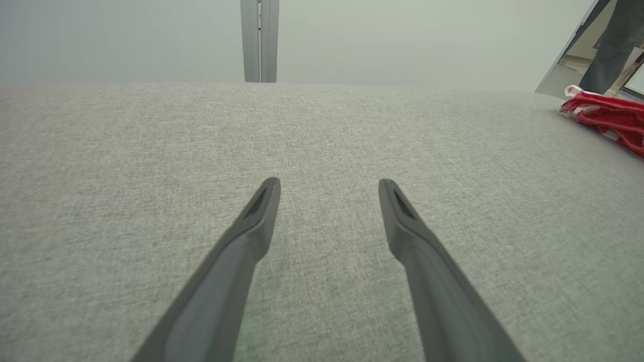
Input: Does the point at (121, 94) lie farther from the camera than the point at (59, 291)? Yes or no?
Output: Yes.
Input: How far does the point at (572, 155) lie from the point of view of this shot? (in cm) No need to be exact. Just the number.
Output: 25
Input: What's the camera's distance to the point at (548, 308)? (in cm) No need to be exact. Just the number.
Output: 12
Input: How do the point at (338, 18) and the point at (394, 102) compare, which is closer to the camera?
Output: point at (394, 102)
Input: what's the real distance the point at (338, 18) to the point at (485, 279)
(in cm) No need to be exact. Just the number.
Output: 58
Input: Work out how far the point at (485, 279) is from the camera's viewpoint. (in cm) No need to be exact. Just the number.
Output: 12
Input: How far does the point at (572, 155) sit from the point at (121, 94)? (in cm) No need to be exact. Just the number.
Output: 45
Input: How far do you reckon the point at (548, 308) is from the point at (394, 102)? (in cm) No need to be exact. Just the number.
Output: 23
